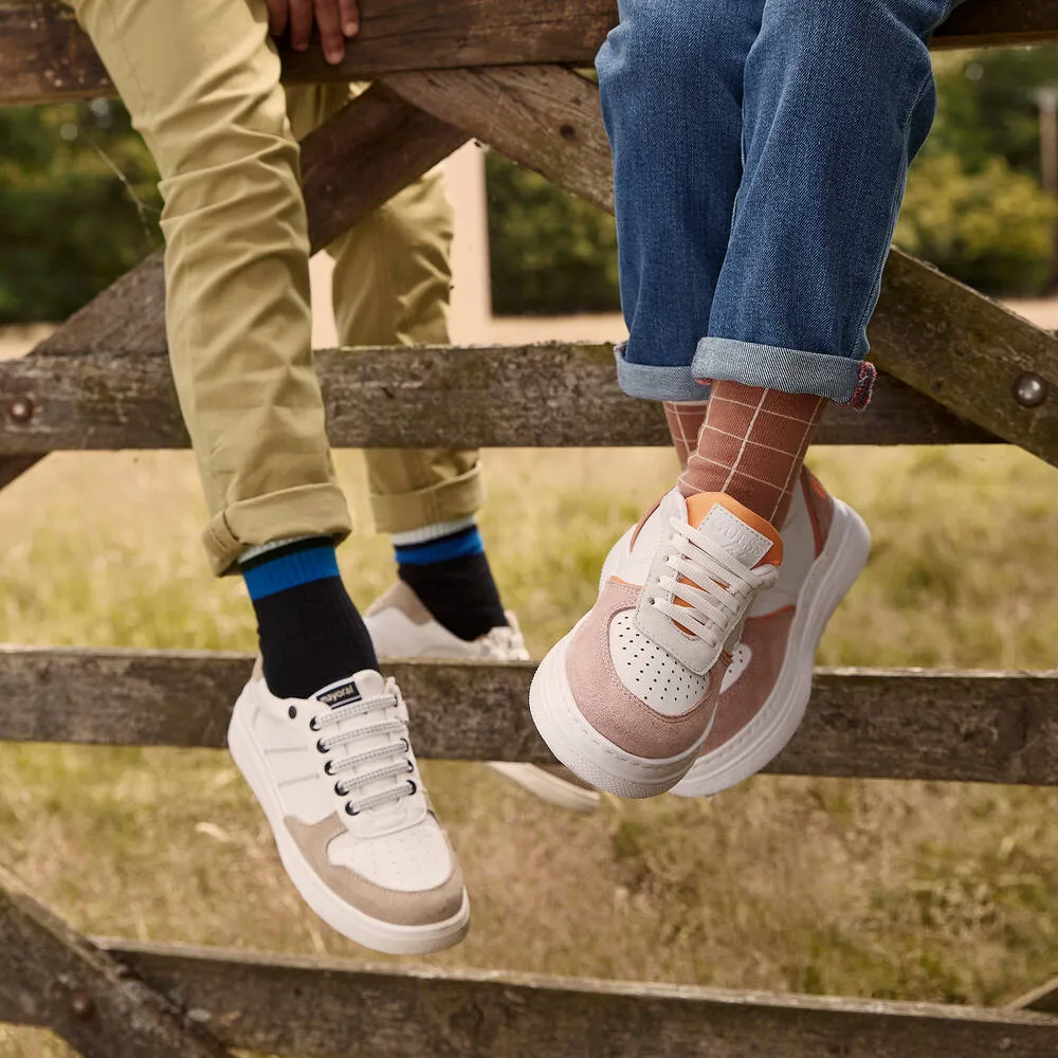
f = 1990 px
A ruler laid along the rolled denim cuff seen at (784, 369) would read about 11 cm.
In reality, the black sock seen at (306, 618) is 7 cm wide.
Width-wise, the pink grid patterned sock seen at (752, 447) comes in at 7 cm.
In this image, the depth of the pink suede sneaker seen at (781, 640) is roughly 139 cm.
